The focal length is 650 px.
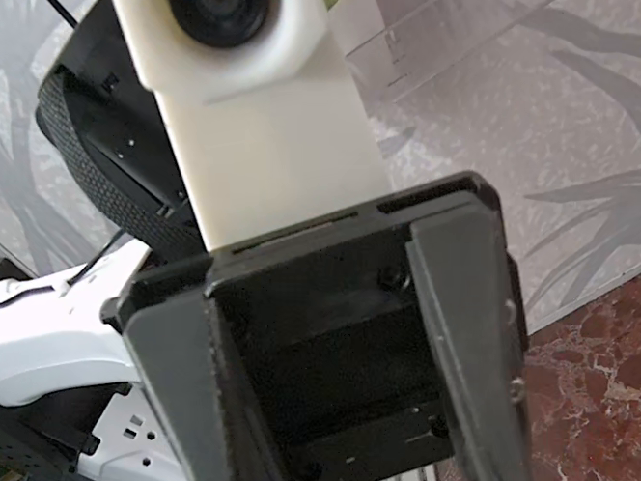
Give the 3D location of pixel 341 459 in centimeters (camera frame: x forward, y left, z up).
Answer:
(17.1, -0.6, -5.6)

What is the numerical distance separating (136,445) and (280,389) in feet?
1.109

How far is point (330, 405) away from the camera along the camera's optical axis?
6.83 inches

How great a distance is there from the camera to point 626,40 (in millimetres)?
643

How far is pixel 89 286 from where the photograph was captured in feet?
1.208

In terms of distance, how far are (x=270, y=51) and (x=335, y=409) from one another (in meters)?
0.085

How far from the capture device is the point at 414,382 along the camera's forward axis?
17.4 centimetres

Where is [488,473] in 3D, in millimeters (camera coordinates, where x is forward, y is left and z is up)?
(105, -29, -38)

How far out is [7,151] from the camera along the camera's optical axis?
0.705 metres

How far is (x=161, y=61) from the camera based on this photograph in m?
0.139

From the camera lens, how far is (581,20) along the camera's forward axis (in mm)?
637

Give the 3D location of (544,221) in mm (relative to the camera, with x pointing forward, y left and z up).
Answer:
(738, -261, 18)

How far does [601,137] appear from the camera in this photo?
2.264 feet

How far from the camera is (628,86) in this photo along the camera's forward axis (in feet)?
2.180
